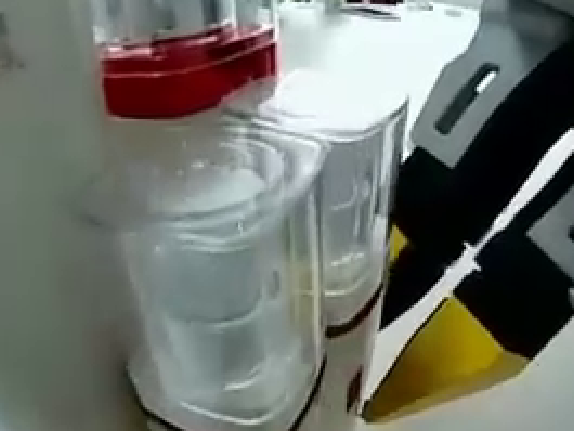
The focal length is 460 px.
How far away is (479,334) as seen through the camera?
9.6cm

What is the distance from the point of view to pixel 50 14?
0.182 feet

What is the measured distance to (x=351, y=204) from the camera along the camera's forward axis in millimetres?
72

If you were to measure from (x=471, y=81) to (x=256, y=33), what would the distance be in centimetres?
6.6

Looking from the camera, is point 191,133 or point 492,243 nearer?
point 191,133

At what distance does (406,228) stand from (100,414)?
0.09 meters

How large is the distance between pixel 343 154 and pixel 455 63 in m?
0.08

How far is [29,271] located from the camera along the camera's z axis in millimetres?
56

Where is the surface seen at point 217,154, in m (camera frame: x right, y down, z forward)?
(-0.010, -0.009, 0.063)

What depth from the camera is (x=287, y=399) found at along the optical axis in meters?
0.06

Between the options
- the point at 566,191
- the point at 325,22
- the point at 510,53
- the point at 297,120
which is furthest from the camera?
the point at 325,22

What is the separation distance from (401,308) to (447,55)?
26.34 inches

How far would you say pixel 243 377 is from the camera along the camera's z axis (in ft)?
0.19

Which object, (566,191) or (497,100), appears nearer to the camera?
(566,191)

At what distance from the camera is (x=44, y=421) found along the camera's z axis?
65mm

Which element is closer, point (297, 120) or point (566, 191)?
point (297, 120)

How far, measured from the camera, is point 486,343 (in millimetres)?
94

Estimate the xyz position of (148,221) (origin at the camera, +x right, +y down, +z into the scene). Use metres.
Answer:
(-0.016, 0.000, 0.053)

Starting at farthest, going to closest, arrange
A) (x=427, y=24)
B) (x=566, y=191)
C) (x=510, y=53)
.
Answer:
(x=427, y=24), (x=510, y=53), (x=566, y=191)

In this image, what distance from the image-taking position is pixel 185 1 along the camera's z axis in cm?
7.9

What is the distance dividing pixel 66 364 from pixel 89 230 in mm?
23

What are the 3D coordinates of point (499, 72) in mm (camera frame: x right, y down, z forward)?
(58, -43, 115)

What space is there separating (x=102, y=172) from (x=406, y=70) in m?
0.57
